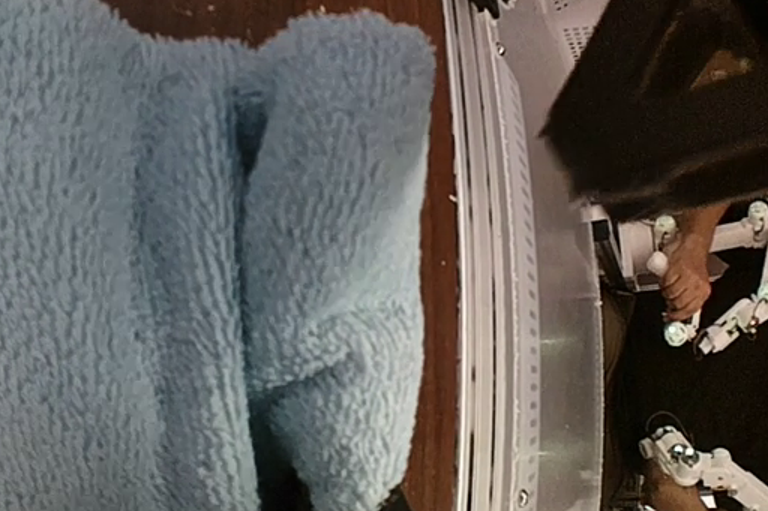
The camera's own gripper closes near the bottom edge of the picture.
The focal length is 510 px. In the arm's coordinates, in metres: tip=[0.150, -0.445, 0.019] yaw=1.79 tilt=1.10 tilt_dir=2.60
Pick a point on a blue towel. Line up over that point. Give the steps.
Blue towel: pixel (131, 249)
Spot straight below the gripper: (301, 488)
Error right in the image ≈ -0.046 m
Error up in the image ≈ 0.043 m
Image right, in the arm's axes = (cos(yaw), sin(yaw)) = (cos(1.79), sin(1.79)) = (-0.217, 0.976)
Image up, in the arm's axes = (-sin(yaw), cos(yaw)) = (-0.976, -0.217)
Move = error right × image right + error up × image up = -0.046 × (-0.217, 0.976) + 0.043 × (-0.976, -0.217) = (-0.032, -0.054) m
New position = tip + move = (0.150, -0.445) + (-0.032, -0.054) = (0.118, -0.499) m
Distance to move = √((-0.032)² + (-0.054)²) = 0.063 m
Lined up before moving (within 0.02 m)? 0.063 ≥ 0.02, so no
